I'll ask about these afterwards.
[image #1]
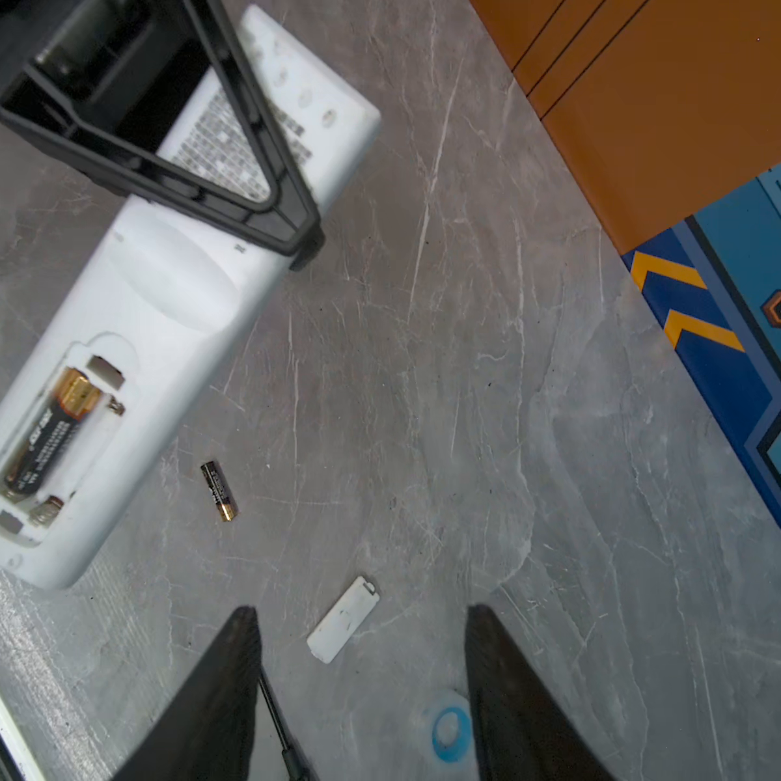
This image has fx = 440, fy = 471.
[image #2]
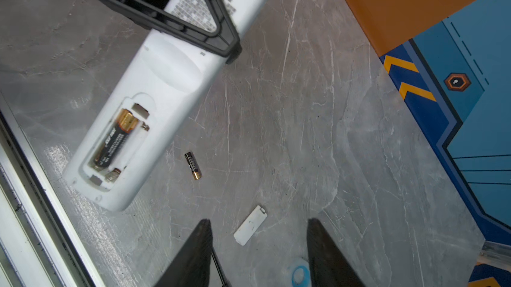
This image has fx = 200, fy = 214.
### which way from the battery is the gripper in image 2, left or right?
right

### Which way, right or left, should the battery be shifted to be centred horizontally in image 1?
right

